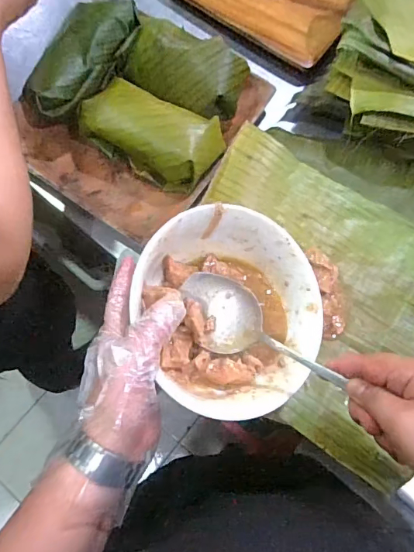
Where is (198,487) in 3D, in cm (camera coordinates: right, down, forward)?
(-1.3, 33.0, 67.2)

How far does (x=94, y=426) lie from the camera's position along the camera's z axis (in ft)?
0.961

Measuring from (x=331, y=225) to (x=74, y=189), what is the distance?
0.300 m

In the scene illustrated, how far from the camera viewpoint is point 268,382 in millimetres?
375

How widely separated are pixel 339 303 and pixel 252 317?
0.474ft

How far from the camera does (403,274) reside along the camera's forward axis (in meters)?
0.486

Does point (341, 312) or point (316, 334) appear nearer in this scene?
point (316, 334)

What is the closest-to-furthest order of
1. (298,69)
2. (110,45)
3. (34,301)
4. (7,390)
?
(110,45) < (298,69) < (34,301) < (7,390)

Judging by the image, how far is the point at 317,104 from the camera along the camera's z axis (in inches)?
21.36

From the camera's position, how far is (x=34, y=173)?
0.511 meters

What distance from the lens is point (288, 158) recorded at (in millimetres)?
518

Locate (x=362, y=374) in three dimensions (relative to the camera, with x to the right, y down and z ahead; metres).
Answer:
(0.108, 0.068, 0.303)

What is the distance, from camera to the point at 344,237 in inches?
19.71

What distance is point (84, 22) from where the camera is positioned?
0.500 meters

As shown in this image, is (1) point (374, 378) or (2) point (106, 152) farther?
(2) point (106, 152)

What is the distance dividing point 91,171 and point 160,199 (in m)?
0.092

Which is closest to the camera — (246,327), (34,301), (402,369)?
(402,369)

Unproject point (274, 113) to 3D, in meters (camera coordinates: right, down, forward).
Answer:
(0.086, -0.209, 0.574)

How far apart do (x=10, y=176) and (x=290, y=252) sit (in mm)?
253

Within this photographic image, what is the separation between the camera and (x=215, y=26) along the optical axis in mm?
621

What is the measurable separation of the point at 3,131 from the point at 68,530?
32.3cm

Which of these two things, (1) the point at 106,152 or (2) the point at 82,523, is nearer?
(2) the point at 82,523

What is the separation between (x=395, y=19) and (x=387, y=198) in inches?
7.30
